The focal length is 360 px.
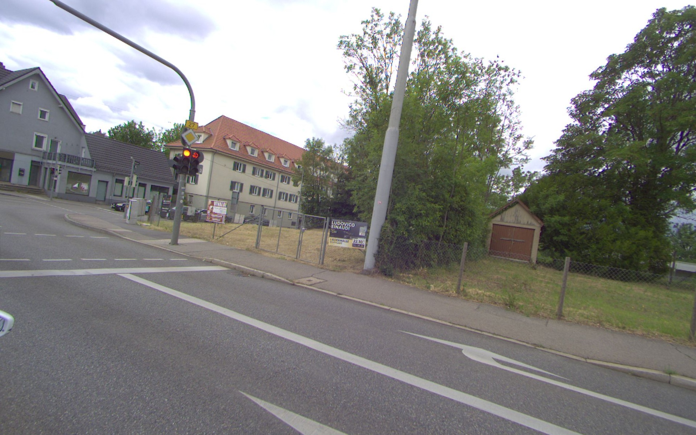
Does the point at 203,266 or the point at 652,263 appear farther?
the point at 652,263

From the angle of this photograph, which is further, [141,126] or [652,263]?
[141,126]

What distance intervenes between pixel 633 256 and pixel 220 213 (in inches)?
851

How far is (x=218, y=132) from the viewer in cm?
5208

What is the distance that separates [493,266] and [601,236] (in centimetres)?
818

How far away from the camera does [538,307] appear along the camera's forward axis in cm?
841

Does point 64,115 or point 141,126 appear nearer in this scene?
point 64,115

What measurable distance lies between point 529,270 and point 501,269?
8.97ft

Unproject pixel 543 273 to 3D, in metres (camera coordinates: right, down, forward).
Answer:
(9.25, 2.14, 17.09)

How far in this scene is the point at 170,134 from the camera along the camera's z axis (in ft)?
194

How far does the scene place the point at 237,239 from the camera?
16059 millimetres

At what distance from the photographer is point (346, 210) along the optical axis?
4625cm

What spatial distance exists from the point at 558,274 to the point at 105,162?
4361cm

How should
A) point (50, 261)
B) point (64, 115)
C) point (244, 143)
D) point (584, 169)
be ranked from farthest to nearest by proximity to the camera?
point (244, 143) > point (64, 115) > point (584, 169) > point (50, 261)

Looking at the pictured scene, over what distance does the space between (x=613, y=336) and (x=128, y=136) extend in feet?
190

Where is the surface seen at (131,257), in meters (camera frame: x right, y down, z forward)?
(-5.51, 0.74, 9.03)

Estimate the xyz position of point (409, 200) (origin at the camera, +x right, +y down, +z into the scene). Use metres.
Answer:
(1.85, -0.80, 11.13)

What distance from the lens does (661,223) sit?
20345mm

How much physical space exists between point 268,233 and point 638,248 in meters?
20.9

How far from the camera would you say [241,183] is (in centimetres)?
5442

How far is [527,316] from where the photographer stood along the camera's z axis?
7.84 m

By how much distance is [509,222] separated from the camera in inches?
895

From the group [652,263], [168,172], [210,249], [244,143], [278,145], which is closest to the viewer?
[210,249]
